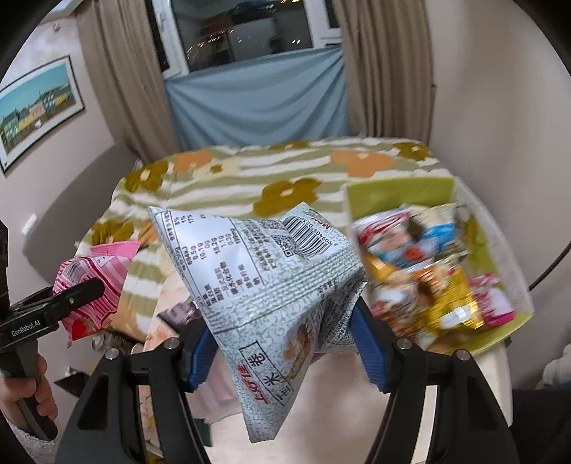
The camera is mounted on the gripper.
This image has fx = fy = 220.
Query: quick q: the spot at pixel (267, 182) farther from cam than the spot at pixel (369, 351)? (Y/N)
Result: Y
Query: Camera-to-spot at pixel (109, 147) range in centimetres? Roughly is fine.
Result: approx. 102 cm
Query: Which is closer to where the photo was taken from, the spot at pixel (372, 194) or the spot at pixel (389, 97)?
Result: the spot at pixel (372, 194)
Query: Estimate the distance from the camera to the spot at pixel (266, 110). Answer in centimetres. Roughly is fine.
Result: approx. 128 cm
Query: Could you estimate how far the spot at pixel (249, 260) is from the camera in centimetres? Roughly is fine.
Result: approx. 8 cm
